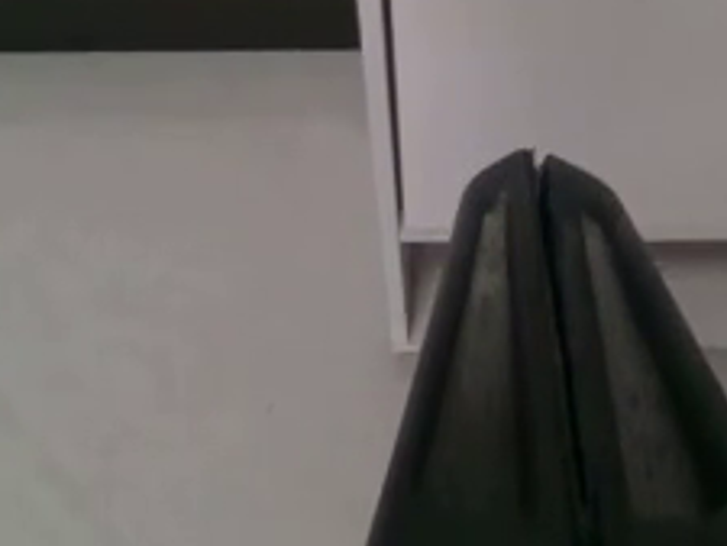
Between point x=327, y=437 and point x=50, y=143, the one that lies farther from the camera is point x=50, y=143.
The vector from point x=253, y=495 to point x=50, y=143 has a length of 284 mm.
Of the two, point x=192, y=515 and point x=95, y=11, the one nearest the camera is point x=192, y=515.
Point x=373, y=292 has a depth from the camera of 640 mm.
